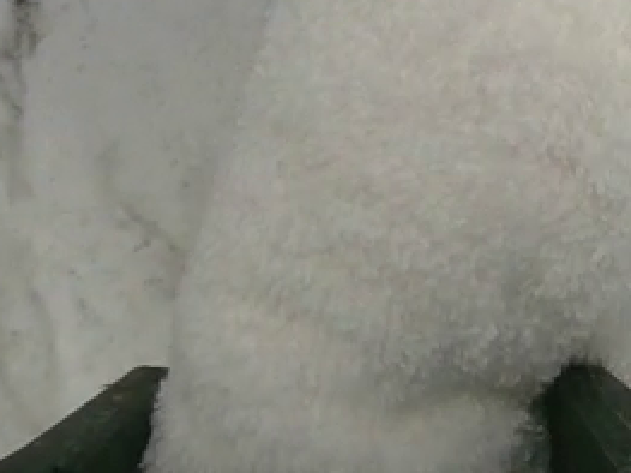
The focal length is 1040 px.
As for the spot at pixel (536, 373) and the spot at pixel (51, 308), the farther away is the spot at pixel (51, 308).
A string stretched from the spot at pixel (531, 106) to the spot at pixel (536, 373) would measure 3.3 cm.
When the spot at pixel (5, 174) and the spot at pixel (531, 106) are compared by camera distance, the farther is the spot at pixel (5, 174).
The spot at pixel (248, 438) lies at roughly 12.2 cm from the camera.
